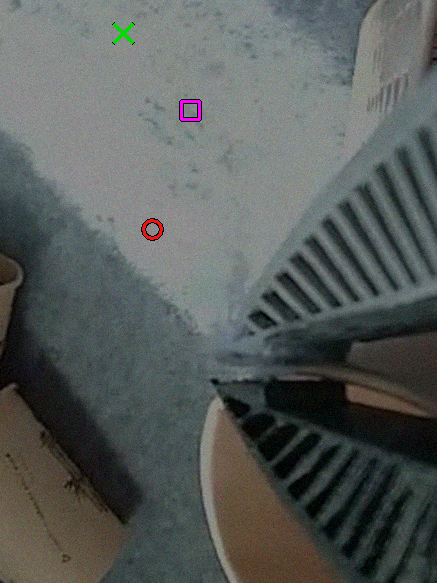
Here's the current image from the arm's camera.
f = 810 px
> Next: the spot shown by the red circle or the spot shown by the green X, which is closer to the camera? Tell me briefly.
The spot shown by the green X, it seems.
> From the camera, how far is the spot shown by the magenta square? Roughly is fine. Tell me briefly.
37 centimeters, roughly.
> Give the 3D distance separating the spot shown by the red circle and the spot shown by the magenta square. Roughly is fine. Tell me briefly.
They're about 7 centimeters apart.
